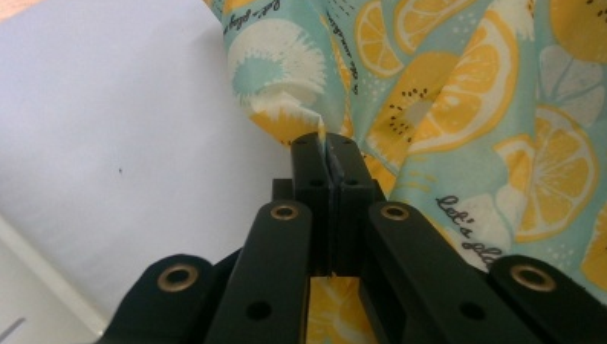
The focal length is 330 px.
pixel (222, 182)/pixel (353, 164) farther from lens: Pixel (222, 182).
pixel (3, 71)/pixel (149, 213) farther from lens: Pixel (3, 71).
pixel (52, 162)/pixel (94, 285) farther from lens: Pixel (52, 162).
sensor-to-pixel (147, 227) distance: 157 millimeters.
